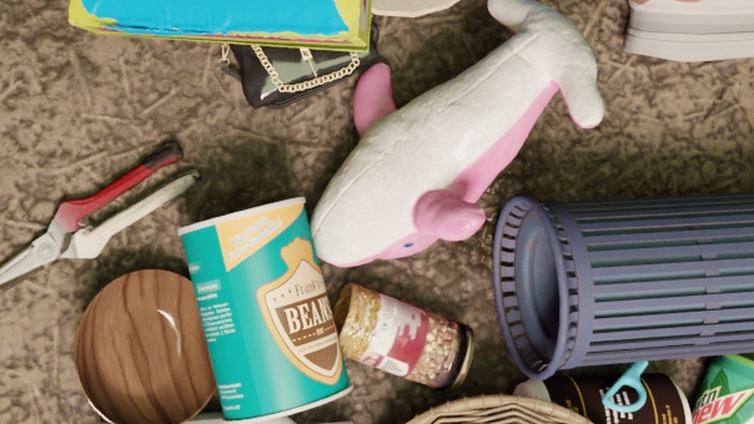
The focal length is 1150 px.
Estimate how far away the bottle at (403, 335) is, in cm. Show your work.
Edges: (333, 312), (471, 364)
Real span ≈ 11.7 cm
Apparent span = sqrt((471 - 333)^2 + (364 - 312)^2) = 147 px
Depth = focal length * real span / apparent span = 1150 * 11.7 / 147 = 91.5 cm
